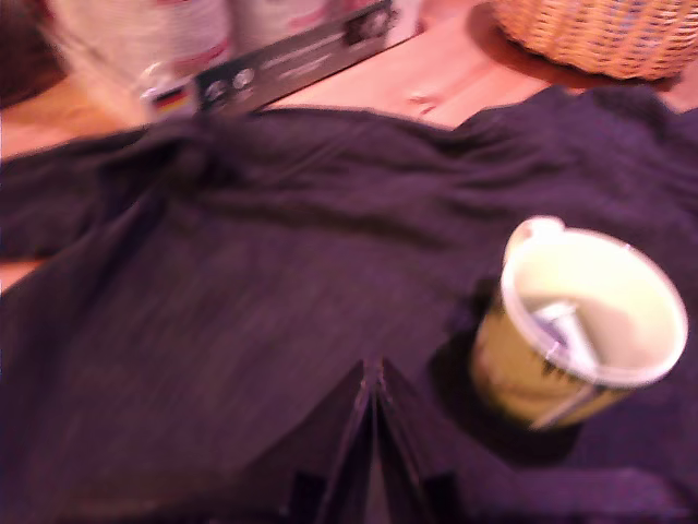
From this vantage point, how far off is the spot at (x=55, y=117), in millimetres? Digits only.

399

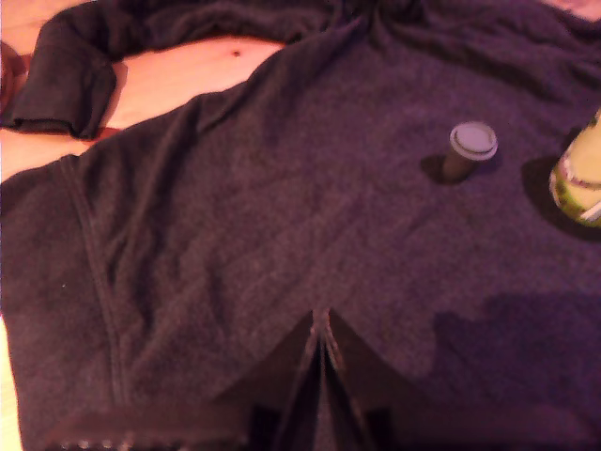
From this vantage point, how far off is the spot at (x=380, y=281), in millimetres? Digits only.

308

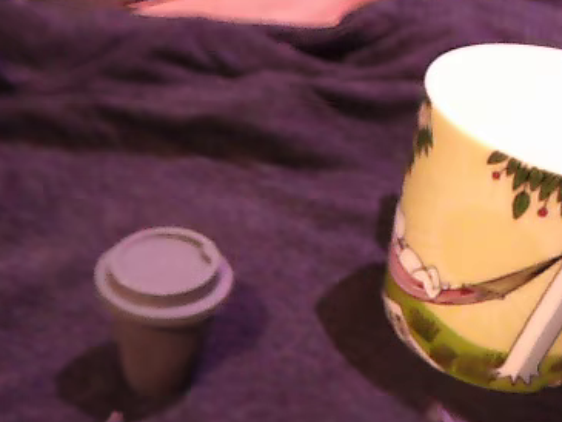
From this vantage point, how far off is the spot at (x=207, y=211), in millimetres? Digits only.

274

